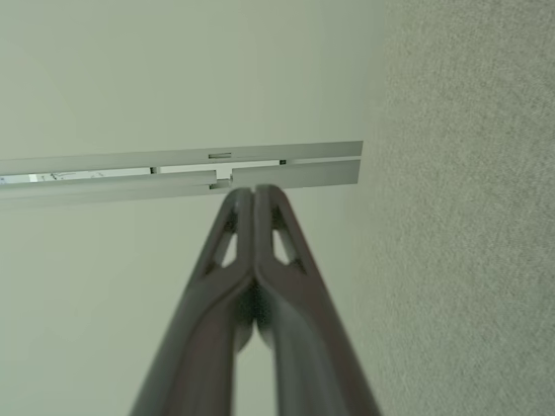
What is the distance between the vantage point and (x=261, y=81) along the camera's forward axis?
702mm

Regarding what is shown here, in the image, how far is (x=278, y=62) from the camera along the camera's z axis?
690mm

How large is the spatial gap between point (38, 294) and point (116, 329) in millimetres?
149

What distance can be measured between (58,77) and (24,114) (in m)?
0.075

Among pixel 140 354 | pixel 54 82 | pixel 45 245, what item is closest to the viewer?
pixel 54 82

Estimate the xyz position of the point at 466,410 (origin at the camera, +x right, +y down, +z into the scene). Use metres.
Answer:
(0.093, 0.099, 0.264)

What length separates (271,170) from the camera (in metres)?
0.775

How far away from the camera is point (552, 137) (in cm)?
18.8

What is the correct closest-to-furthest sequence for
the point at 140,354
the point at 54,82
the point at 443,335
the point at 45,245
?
the point at 443,335, the point at 54,82, the point at 45,245, the point at 140,354

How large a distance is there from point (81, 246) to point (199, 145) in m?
0.252

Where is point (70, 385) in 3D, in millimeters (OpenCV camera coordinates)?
(-385, 330, 937)

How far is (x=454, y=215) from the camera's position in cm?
26.2

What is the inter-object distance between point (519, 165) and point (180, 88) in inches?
21.71

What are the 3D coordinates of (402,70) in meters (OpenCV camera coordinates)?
(0.080, -0.088, 0.323)

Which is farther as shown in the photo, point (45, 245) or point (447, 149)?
point (45, 245)

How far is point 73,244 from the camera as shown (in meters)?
0.779

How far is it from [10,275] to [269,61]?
534mm

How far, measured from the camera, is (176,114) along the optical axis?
2.315 feet

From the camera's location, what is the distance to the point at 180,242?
815mm

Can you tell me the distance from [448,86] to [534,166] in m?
0.079

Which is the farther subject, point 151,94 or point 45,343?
point 45,343

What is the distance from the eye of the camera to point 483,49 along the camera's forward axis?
0.744ft

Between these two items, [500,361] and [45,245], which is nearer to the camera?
[500,361]
